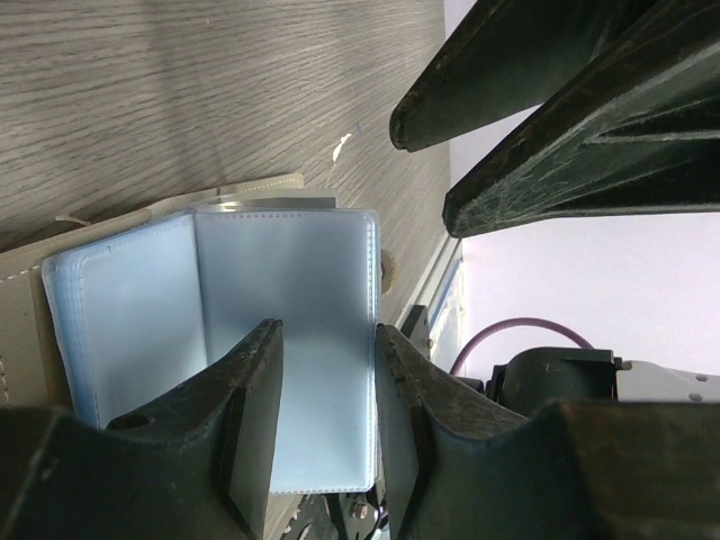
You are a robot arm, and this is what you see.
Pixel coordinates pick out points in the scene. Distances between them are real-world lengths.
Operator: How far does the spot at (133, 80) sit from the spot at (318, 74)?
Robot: In the real scene, the spot at (318, 74) and the spot at (133, 80) are separated by 120 mm, point to point.
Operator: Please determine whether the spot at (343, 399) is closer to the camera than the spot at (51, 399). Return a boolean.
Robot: False
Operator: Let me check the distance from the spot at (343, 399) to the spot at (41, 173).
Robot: In the real scene, the spot at (343, 399) and the spot at (41, 173) are separated by 102 mm, point to point.
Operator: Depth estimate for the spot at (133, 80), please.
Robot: The spot at (133, 80) lies at roughly 130 mm from the camera.
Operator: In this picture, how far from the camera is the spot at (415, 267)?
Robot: From where the picture was taken, the spot at (415, 267) is about 424 mm away.
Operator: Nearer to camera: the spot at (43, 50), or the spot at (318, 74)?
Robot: In the comparison between the spot at (43, 50) and the spot at (318, 74), the closer to the camera is the spot at (43, 50).
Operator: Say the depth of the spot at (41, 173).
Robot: The estimated depth of the spot at (41, 173) from the camera is 107 mm.
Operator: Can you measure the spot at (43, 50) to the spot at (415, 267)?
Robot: Measured in 3D, the distance from the spot at (43, 50) to the spot at (415, 267) is 343 mm.
